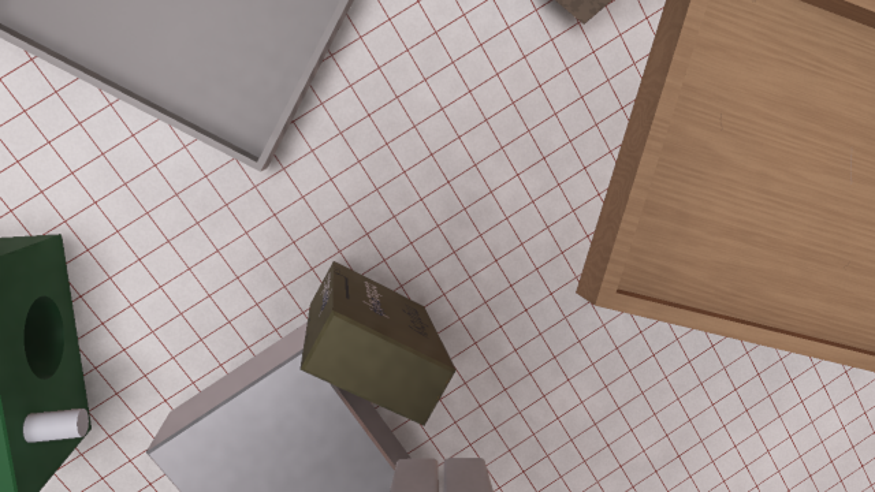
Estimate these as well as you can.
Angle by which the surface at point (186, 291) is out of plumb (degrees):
90
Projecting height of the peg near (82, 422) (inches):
0.5
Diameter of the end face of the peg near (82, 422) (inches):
0.3
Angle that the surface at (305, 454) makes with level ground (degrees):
0
